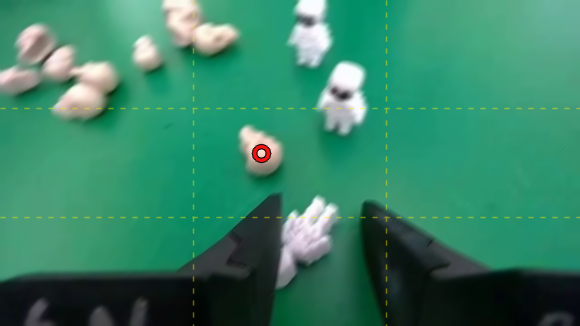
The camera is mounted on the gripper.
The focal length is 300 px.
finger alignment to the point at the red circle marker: Left 1 inch; up 1 inch
